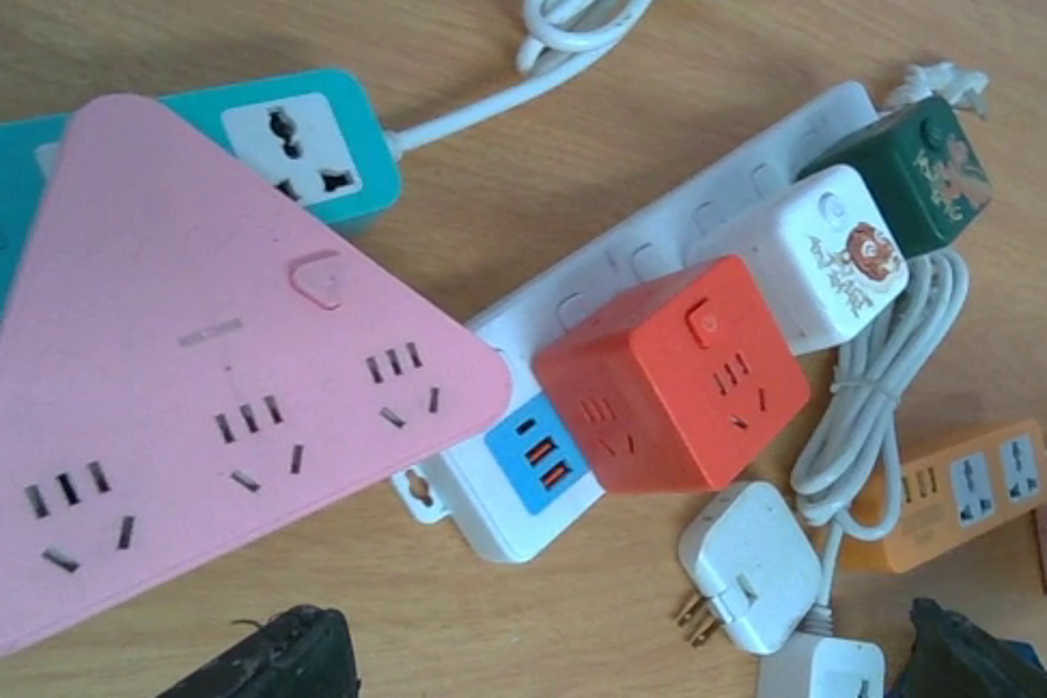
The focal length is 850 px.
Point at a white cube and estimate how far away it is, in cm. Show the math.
Position in the image: (828, 255)
Endpoints: (767, 201), (848, 341)
Span in the image = √((848 - 767)² + (341 - 201)²) = 162 px
Real span ≈ 5.9 cm
Distance = focal length × real span / span in the image = 850 × 5.9 / 162 = 31.0 cm
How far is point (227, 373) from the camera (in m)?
0.21
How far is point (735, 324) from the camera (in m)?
0.28
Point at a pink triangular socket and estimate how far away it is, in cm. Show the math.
Position in the image: (197, 382)
Endpoints: (57, 163), (240, 546)
Span in the image = √((240 - 57)² + (546 - 163)²) = 424 px
Real span ≈ 10.1 cm
Distance = focal length × real span / span in the image = 850 × 10.1 / 424 = 20.2 cm
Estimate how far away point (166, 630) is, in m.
0.25
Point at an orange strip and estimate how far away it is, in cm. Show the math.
Position in the image: (970, 485)
Endpoints: (918, 447), (962, 543)
Span in the image = √((962 - 918)² + (543 - 447)²) = 106 px
Real span ≈ 5.5 cm
Distance = focal length × real span / span in the image = 850 × 5.5 / 106 = 44.1 cm
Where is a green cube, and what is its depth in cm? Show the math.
Position in the image: (929, 169)
Endpoints: (868, 126), (936, 249)
Span in the image = √((936 - 868)² + (249 - 126)²) = 141 px
Real span ≈ 6.0 cm
Distance = focal length × real span / span in the image = 850 × 6.0 / 141 = 36.2 cm
